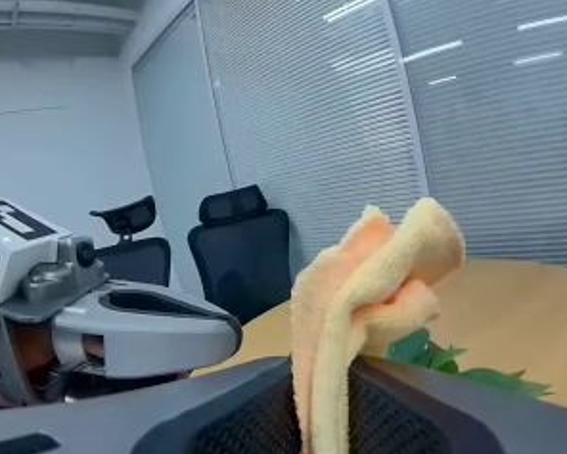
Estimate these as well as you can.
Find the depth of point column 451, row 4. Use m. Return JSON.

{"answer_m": 0.7}

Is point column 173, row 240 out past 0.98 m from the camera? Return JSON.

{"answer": true}

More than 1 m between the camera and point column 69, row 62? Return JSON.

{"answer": true}

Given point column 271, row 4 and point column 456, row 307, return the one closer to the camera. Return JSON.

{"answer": "point column 456, row 307"}

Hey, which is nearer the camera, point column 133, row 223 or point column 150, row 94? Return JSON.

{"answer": "point column 133, row 223"}

